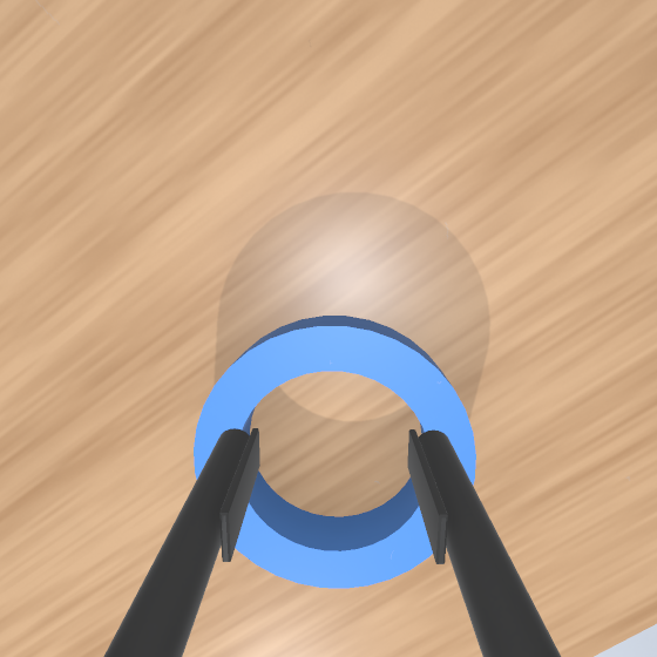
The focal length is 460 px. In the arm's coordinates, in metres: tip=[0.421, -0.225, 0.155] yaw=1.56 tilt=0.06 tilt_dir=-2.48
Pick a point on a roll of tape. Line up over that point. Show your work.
Roll of tape: at (305, 533)
Spot straight below the gripper: (341, 357)
Gap right in the image ≈ -0.014 m
Gap up in the image ≈ -0.073 m
Image right, in the arm's axes = (cos(yaw), sin(yaw)) = (cos(1.56), sin(1.56)) = (0.011, 1.000)
Image up, in the arm's axes = (-sin(yaw), cos(yaw)) = (-1.000, 0.011)
Move = gap right × image right + gap up × image up = -0.014 × (0.011, 1.000) + (-0.073) × (-1.000, 0.011) = (0.073, -0.015) m
Target = tip + move = (0.421, -0.225) + (0.073, -0.015) = (0.494, -0.240) m
Length of the move = √(0.073² + (-0.015)²) = 0.075 m
Lined up before the move (within 0.02 m)? 0.075 ≥ 0.02, so no
